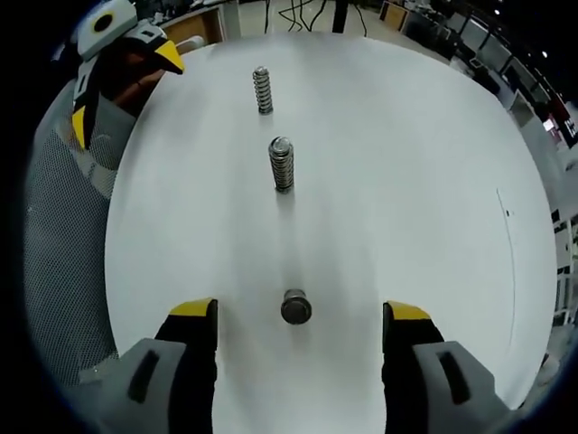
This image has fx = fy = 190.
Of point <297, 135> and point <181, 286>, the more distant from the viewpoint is point <297, 135>.
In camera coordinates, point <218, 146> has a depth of 178 mm.
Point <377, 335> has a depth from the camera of 130 mm.
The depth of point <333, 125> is 188 mm.
